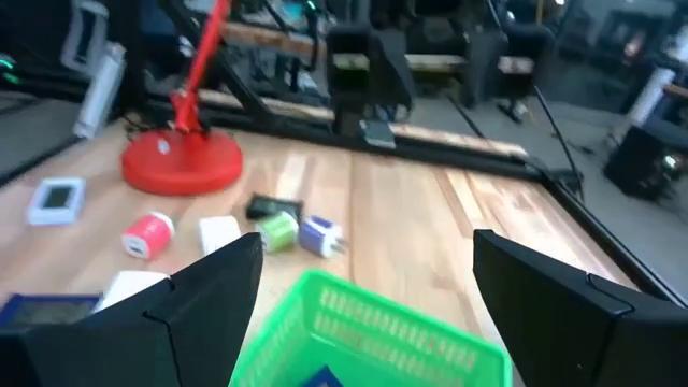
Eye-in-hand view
### Please tell me the depth of the point at 25,63 as seen from the camera. Answer in cm. Round it. Leave out the unit.
60

### Depth of the point at 514,204 from the viewer? Answer in cm. Round it. Leave out the unit.
54

### Camera-to-point at 363,68 range? Answer in cm. Round it. Leave out the unit.
31

### quick check: the point at 353,68 or the point at 592,139 closer to cam?
point at 353,68

### If I'm looking through this camera, how far away is the point at 17,270? Answer in cm. Round it. Leave out the unit.
29

